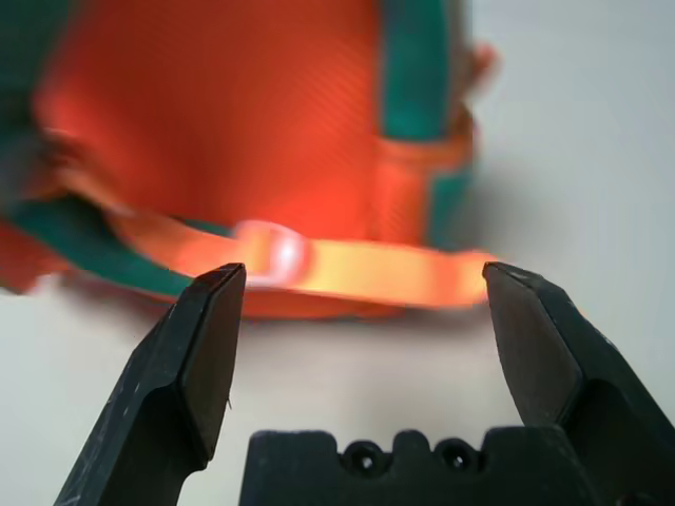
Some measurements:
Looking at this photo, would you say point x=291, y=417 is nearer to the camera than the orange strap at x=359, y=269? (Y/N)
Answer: N.
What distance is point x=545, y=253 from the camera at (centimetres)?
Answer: ~27 centimetres.
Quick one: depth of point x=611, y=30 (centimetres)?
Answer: ~41 centimetres.
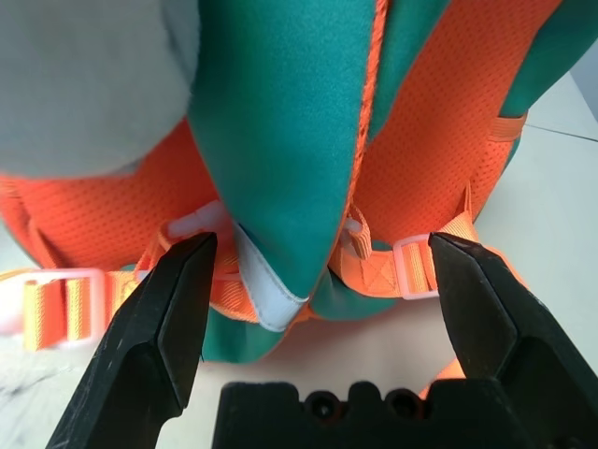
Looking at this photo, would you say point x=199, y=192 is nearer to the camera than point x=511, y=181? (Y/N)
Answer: Y.
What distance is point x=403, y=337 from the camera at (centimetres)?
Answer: ~23 centimetres.
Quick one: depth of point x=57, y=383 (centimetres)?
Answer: ~18 centimetres.
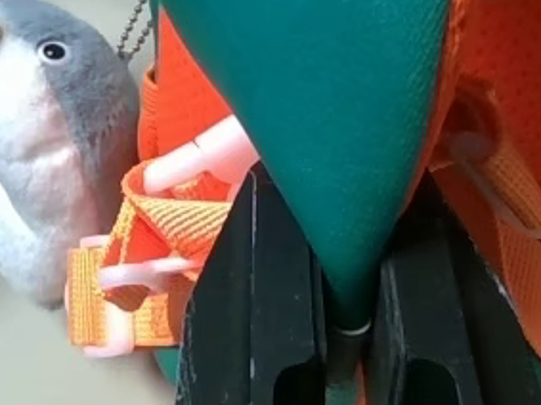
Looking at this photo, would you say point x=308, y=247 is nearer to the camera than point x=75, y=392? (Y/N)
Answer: Y.
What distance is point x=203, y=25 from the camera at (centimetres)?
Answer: ~9 centimetres.
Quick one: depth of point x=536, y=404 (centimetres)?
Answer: ~8 centimetres.
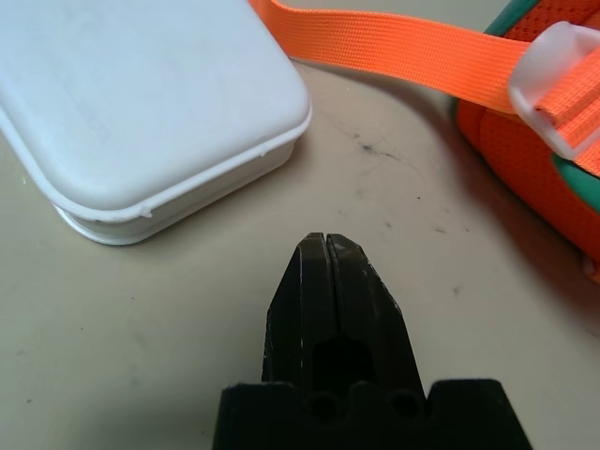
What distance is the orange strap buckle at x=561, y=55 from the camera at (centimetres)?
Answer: ~11 centimetres.
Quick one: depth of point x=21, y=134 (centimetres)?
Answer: ~9 centimetres.
